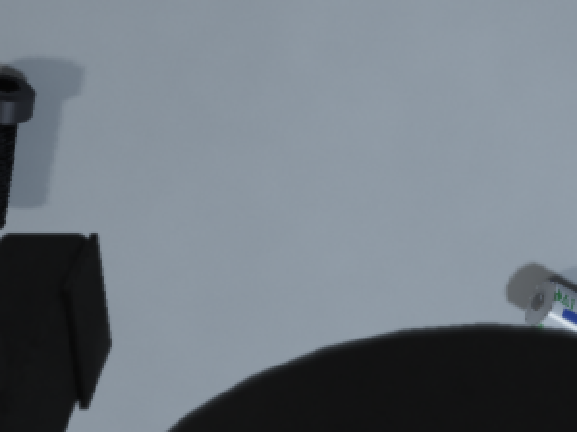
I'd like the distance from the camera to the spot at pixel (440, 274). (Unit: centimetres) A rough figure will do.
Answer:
~26 centimetres
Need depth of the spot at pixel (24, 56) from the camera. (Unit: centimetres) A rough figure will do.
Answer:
~23 centimetres
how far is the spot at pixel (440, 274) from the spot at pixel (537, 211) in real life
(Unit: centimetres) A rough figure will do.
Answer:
~3 centimetres
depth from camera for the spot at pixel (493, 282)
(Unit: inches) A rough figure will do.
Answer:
~10 inches
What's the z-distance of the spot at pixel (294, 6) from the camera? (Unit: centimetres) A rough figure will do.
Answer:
~23 centimetres
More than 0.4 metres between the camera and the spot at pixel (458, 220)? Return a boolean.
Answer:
false
